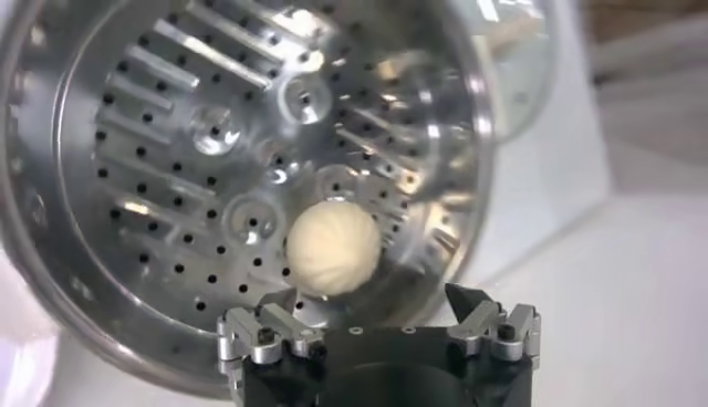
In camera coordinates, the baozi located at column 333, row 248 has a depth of 26.3cm.
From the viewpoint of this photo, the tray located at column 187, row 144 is 25.9cm away.
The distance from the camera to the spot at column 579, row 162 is 61.4cm.
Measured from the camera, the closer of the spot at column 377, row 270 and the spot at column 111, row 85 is the spot at column 111, row 85.
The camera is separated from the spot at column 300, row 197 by 29.3cm.
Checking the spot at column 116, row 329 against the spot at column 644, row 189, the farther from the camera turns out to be the spot at column 644, row 189.
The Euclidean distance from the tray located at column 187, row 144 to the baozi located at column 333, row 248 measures 12.8cm.
